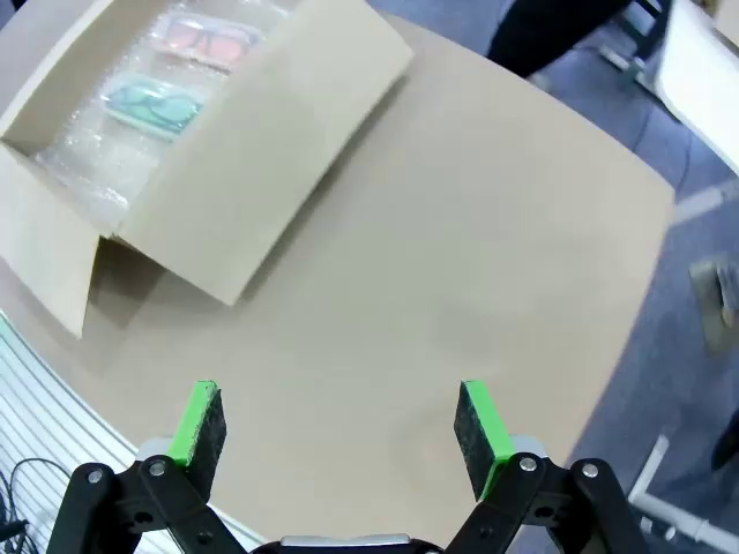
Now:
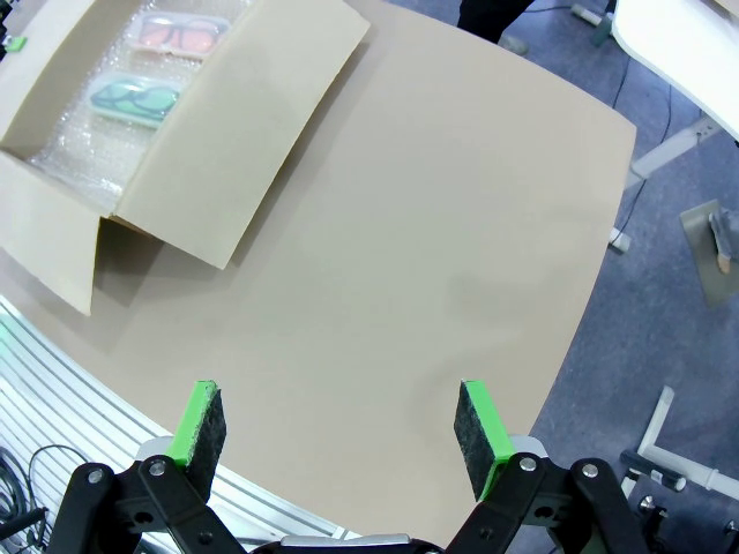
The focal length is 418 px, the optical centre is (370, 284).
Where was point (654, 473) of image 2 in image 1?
[644, 521]
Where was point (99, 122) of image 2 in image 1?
[112, 126]
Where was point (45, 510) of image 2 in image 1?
[26, 523]
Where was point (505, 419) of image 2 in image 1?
hidden
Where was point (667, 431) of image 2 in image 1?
[659, 479]
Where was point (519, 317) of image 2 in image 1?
[542, 380]
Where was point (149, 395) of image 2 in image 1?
[142, 427]
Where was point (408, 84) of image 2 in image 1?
[446, 121]
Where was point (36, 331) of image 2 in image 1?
[26, 336]
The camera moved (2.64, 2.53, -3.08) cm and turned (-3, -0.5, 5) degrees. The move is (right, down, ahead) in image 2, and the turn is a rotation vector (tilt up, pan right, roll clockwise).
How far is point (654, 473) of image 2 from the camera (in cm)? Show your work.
In image 1: (644, 521)
Lens distortion: too large to triangulate
Depth by eye ≈ 100.8 cm
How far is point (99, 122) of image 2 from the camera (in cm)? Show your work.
In image 1: (112, 126)
Lens distortion: too large to triangulate
Depth by eye ≈ 45.2 cm
